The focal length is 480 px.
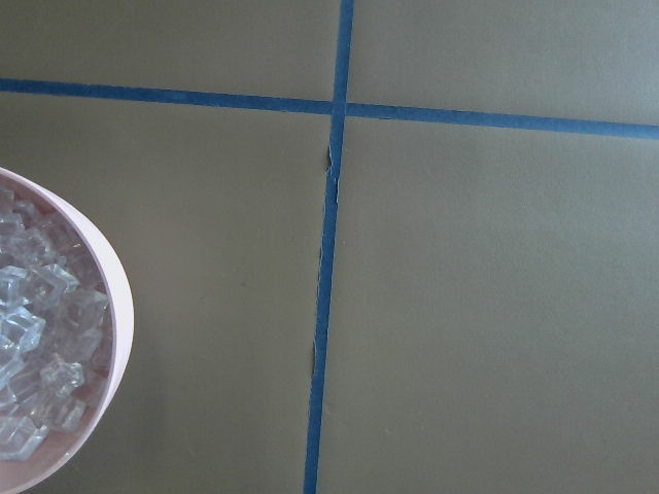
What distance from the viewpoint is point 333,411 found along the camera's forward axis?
0.37 meters

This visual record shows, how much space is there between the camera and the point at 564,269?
1.203ft

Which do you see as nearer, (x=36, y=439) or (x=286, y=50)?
(x=36, y=439)

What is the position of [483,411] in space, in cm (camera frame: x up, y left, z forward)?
(-12.9, -11.9, 37.1)

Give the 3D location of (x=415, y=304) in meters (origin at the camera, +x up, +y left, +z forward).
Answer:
(-0.045, -0.065, 0.368)

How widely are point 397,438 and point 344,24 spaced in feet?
1.05

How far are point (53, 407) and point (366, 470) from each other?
22.9 cm

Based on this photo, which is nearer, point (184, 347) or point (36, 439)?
point (36, 439)

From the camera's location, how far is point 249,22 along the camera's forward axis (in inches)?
14.14

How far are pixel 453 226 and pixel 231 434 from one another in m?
0.24

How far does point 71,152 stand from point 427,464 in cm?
36.5

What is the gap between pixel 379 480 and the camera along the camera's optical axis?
0.37 metres

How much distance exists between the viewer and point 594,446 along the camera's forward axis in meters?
0.37

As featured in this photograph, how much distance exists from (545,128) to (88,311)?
35.1 cm

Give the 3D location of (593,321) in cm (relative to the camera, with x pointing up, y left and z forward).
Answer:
(-5.9, -20.3, 36.8)

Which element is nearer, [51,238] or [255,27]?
[51,238]

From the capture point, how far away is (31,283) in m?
0.31

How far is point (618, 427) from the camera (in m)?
0.37

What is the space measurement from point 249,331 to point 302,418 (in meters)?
0.08

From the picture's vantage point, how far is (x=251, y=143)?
1.189ft

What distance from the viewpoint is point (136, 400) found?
371mm
